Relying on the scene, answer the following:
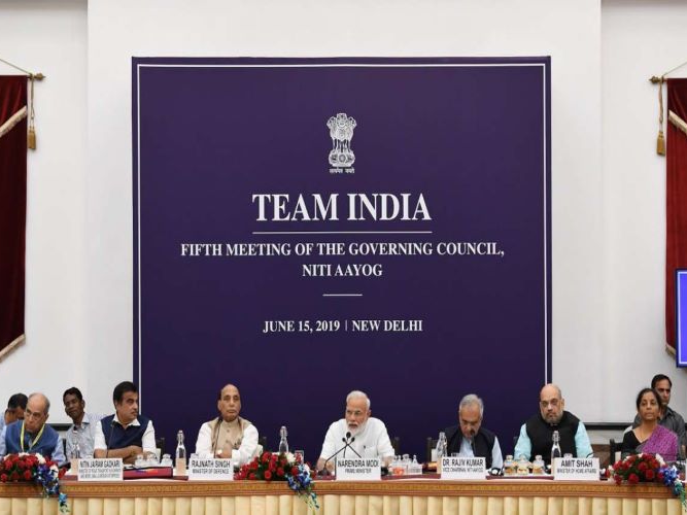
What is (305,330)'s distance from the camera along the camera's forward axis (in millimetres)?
14655

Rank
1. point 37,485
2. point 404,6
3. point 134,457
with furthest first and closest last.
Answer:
point 404,6 → point 134,457 → point 37,485

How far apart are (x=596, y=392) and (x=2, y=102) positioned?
14.8 feet

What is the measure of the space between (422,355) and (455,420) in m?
0.46

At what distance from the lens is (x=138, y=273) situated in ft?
47.4

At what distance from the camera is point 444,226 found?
1472 cm

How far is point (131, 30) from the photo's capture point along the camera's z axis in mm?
15323

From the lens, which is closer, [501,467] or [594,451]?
[501,467]

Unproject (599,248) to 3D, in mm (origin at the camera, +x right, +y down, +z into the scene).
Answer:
(1729, -59, 15568)

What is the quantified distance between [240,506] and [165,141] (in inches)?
164

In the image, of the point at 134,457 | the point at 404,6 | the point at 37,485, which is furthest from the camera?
the point at 404,6

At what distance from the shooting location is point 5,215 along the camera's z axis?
15778 mm

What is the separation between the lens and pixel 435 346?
576 inches

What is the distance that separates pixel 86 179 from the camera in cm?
1589

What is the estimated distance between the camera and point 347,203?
14.7 m

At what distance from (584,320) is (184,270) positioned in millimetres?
2793

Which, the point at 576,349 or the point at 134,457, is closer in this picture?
the point at 134,457

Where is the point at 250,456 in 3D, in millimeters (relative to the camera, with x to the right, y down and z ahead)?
(-509, 1094, 12685)

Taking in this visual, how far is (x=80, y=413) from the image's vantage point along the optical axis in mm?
13763

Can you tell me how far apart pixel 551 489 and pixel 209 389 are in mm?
4105

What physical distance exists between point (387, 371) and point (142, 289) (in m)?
1.64

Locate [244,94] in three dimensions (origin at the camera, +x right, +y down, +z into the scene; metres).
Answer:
(-0.62, -1.03, 14.60)

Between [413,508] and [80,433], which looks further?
[80,433]
